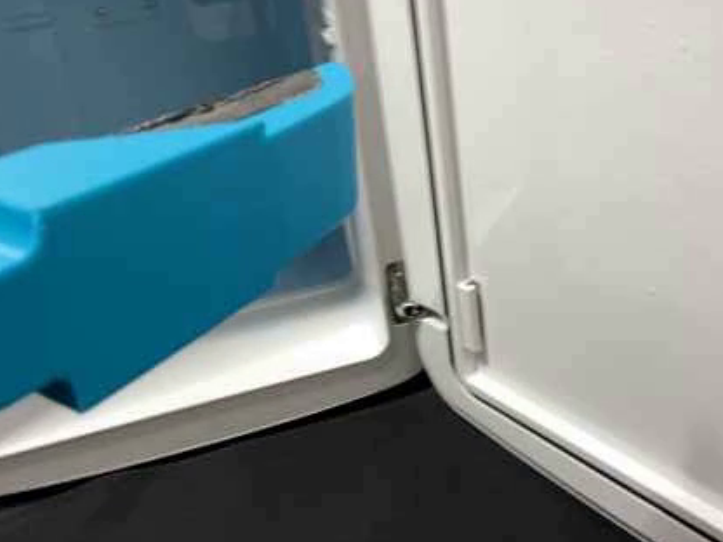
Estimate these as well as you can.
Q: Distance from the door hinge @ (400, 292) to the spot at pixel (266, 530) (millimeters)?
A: 122 mm.
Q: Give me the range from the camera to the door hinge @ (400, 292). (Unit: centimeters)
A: 37.1 cm.
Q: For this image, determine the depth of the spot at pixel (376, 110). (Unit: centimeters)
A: 32.6 cm.
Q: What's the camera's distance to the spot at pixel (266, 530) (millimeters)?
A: 341 mm.
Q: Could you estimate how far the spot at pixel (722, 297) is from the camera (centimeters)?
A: 22.5 cm.
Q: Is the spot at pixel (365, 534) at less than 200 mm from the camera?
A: No.
